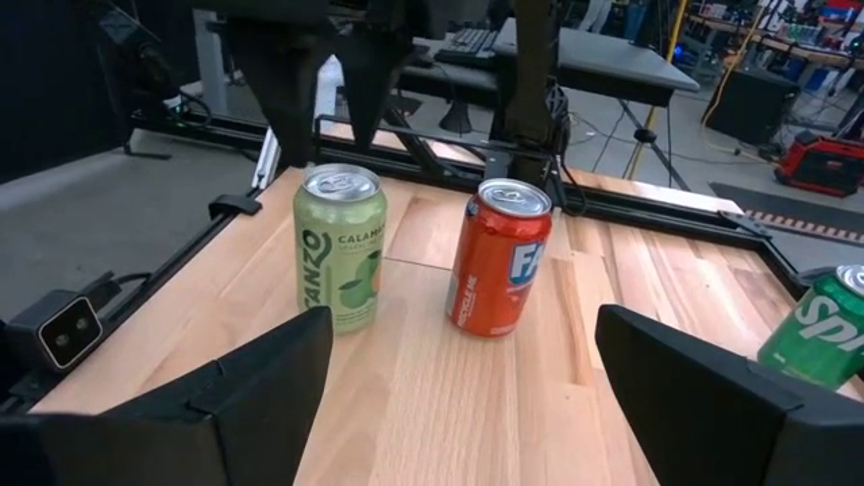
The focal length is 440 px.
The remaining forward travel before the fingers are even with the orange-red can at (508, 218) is 19 cm.
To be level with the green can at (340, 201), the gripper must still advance 19 cm.
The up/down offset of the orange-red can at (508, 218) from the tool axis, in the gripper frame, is 3 cm down.
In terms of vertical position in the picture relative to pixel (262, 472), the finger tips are further up.
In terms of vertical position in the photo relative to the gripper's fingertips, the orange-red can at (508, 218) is further up.
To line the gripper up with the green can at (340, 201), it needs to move 7 cm left.
